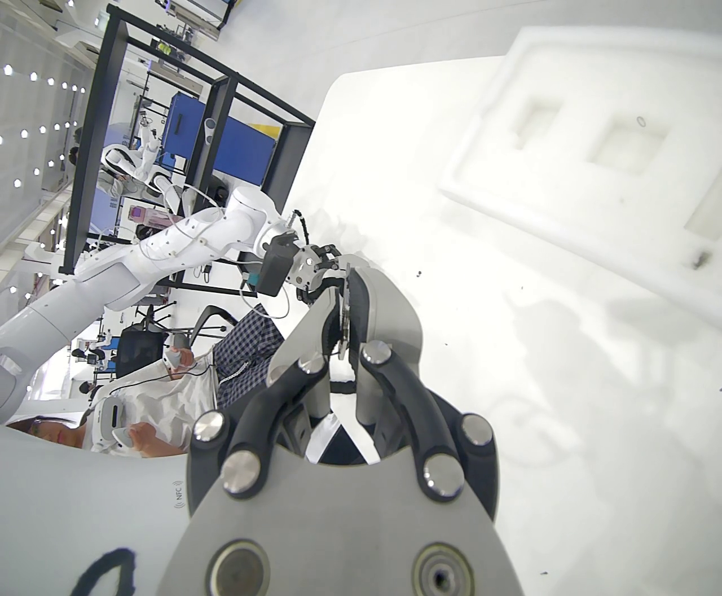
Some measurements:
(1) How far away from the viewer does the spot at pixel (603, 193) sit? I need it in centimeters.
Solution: It's about 21.8 cm away.
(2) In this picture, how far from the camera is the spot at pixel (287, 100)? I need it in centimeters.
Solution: Estimated at 229.7 cm.
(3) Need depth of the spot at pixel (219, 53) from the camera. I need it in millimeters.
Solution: About 4927 mm.
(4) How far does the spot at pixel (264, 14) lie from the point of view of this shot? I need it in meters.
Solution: Estimated at 3.373 m.
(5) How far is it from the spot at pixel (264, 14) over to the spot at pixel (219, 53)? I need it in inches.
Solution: Close to 87.9 in.
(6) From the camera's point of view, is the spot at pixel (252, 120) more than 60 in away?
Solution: Yep
